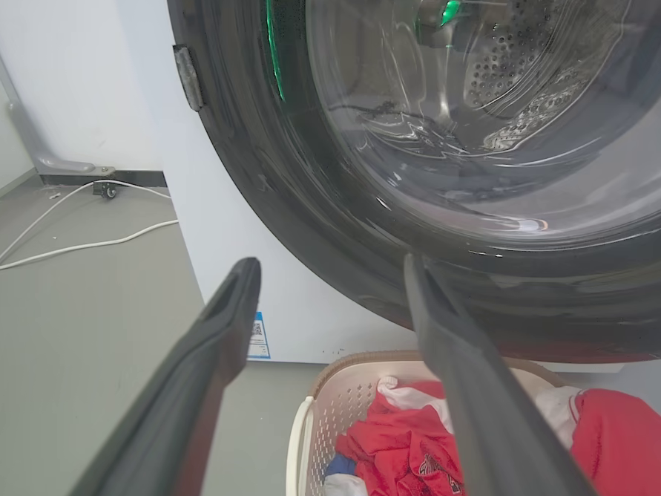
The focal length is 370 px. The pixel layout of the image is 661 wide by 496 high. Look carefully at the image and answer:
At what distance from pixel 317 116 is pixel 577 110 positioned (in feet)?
0.826

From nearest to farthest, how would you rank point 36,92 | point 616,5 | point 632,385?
point 616,5
point 632,385
point 36,92

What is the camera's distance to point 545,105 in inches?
13.46

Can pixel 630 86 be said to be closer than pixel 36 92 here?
Yes

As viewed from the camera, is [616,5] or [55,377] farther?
[55,377]

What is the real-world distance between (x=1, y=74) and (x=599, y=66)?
123.7 centimetres

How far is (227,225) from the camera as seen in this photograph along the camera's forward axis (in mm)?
405

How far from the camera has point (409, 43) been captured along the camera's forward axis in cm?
32.4

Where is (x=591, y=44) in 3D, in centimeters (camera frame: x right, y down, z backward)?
(23.2, -18.1, -30.0)

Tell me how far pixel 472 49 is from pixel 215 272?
0.371 metres

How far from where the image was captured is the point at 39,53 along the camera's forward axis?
865 mm

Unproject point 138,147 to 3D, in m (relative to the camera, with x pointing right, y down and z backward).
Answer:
(-0.528, -0.277, -1.012)

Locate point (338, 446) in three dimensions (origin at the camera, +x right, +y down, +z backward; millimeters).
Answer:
(10, 237, -435)

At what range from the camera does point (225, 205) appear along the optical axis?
38.8 cm

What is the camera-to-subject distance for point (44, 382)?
589mm

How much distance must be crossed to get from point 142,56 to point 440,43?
0.854ft

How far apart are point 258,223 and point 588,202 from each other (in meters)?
0.349

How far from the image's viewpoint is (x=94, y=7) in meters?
0.795

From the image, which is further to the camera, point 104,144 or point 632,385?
point 104,144

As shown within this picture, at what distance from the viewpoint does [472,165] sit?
375 mm

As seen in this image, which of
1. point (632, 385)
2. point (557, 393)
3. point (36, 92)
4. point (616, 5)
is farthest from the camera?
point (36, 92)

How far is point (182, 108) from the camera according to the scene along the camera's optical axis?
1.061 feet

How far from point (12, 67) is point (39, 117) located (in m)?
0.128
